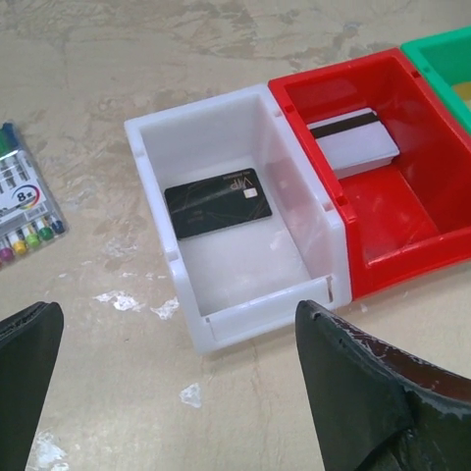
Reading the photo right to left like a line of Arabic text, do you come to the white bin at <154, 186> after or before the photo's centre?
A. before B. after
B.

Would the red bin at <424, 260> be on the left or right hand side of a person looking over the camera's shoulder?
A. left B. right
B.

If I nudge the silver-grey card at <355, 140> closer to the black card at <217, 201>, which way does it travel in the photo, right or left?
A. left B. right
A.

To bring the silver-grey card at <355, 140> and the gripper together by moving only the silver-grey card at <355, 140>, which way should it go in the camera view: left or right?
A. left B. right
A.

